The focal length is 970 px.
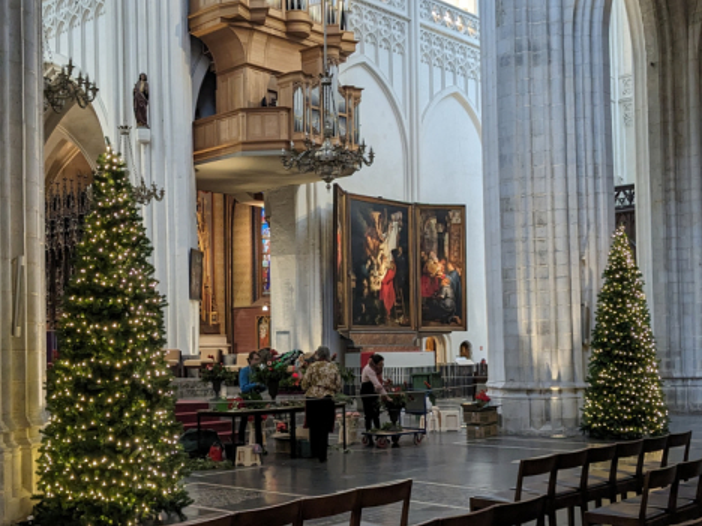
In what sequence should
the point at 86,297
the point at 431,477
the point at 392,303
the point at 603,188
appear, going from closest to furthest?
the point at 86,297
the point at 431,477
the point at 603,188
the point at 392,303

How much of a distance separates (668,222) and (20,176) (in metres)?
16.0

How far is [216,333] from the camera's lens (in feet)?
96.2

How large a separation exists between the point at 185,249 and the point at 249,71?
4.08 m

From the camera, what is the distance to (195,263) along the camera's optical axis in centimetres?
2076

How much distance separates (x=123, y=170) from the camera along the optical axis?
8242 millimetres

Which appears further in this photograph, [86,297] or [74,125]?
[74,125]

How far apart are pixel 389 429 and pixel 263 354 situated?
3269 mm

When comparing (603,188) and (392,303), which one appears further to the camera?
(392,303)

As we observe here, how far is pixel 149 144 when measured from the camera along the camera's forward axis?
20327 millimetres

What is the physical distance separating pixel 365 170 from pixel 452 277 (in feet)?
13.0

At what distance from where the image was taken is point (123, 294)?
7.91m

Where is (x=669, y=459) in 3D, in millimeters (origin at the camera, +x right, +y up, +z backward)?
(3919, -2418, -11898)

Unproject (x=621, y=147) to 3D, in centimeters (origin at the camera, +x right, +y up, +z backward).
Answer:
(875, 372, -3180)

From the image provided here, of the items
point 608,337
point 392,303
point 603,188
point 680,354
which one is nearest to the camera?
point 608,337

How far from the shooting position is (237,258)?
29.8 meters

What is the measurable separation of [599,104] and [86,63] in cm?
1170

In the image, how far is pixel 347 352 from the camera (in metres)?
23.4

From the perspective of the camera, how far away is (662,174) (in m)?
21.2

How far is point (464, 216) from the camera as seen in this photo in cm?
2675

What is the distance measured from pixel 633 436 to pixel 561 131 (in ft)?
17.0

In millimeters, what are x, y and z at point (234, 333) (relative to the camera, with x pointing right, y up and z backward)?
(-3540, -2151, -29455)

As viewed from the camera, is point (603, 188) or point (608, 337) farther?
point (603, 188)
